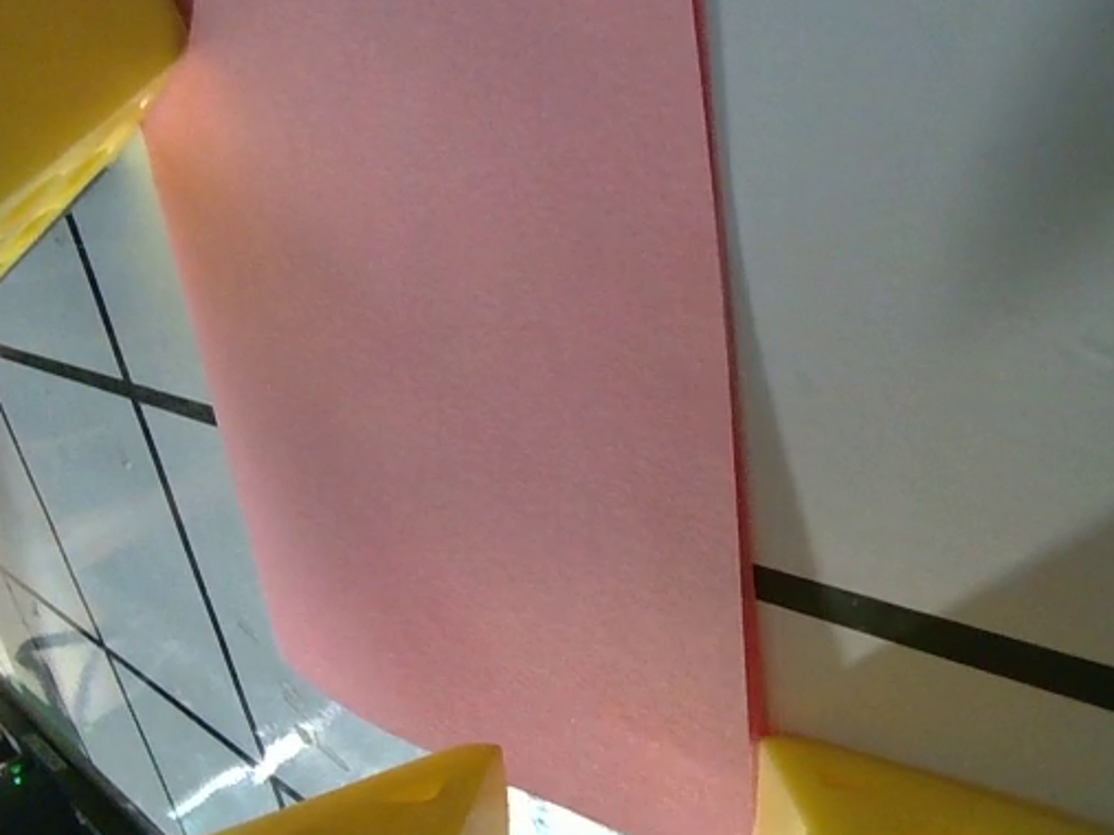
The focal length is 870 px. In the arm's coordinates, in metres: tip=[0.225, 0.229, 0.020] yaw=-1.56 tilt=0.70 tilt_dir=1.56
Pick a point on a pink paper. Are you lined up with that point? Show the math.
Pink paper: pixel (427, 141)
Spot straight below the gripper: (677, 735)
Error right in the picture ≈ -0.030 m
Error up in the picture ≈ 0.063 m
Picture right, in the arm's axes = (cos(yaw), sin(yaw)) = (cos(-1.56), sin(-1.56)) = (0.011, -1.000)
Picture up, in the arm's axes = (-sin(yaw), cos(yaw)) = (1.000, 0.011)
Move = error right × picture right + error up × picture up = -0.030 × (0.011, -1.000) + 0.063 × (1.000, 0.011) = (0.063, 0.031) m
Target = tip + move = (0.225, 0.229) + (0.063, 0.031) = (0.288, 0.260) m
Length of the move = √(0.063² + 0.031²) = 0.070 m
Lined up (within 0.02 m)? 0.070 ≥ 0.02, so no
